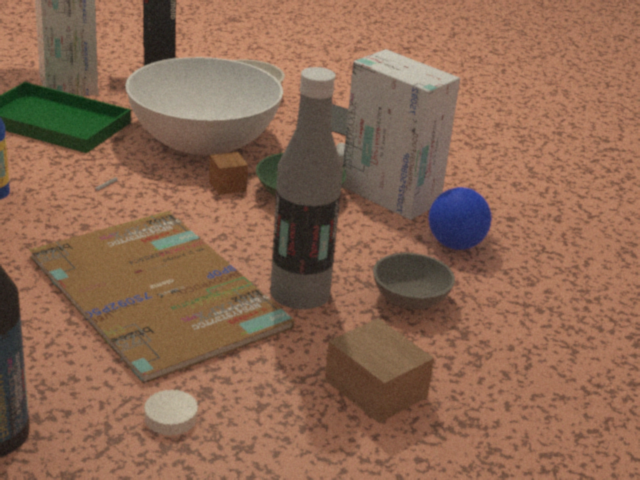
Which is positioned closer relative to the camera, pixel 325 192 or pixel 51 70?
pixel 325 192

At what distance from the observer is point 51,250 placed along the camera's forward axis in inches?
42.30

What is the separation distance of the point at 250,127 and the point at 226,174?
0.07 metres

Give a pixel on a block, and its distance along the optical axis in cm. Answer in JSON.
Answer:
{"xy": [378, 369], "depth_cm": 89.6}

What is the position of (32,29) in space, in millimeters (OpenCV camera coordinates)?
(-428, -314, 1603)

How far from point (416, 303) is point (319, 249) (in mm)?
108

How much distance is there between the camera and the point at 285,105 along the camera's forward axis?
56.71 inches

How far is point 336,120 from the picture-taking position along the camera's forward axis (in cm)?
140.7

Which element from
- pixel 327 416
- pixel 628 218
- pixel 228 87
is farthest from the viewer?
pixel 228 87

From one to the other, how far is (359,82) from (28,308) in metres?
0.43

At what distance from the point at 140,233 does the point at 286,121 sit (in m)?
0.35

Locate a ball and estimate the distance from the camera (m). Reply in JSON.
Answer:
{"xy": [460, 218], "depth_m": 1.112}

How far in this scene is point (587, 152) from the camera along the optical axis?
4.555 ft

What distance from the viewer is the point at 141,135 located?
133.0 cm

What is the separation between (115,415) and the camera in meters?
0.89

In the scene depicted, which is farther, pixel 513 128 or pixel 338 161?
pixel 513 128

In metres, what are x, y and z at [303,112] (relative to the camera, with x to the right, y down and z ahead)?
(-0.015, -0.113, 0.951)

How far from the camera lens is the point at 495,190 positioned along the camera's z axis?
1.28 meters

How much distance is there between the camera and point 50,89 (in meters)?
1.38
